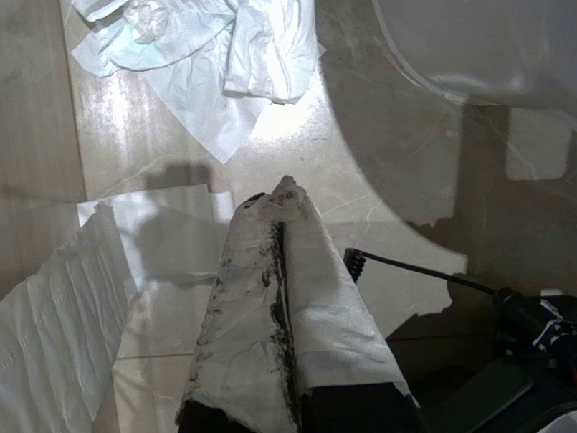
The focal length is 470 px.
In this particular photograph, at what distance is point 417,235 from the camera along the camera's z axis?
0.602 meters

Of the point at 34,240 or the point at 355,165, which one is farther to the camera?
the point at 355,165

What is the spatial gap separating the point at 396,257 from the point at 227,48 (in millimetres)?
326

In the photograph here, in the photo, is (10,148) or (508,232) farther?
(508,232)

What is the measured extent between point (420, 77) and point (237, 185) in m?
0.247

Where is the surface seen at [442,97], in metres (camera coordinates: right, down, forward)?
(0.179, -0.140, 0.576)

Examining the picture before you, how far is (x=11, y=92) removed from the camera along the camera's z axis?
381 mm

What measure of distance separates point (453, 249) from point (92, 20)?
1.638 ft

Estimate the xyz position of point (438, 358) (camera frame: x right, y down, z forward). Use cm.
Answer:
(19.8, 19.1, 64.2)

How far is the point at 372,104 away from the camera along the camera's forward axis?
22.40 inches

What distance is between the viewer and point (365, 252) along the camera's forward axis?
0.600 metres

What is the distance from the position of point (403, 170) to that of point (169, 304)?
338 millimetres

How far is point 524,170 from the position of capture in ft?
1.976

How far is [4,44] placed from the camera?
14.70 inches

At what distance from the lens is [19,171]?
0.385 meters

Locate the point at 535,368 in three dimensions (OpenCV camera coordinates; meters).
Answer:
(0.207, 0.129, 0.414)

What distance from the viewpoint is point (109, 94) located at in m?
0.532

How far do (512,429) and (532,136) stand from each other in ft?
1.188

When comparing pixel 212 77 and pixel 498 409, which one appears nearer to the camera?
pixel 498 409

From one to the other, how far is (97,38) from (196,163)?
0.180 meters

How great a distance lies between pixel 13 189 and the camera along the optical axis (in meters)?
0.372
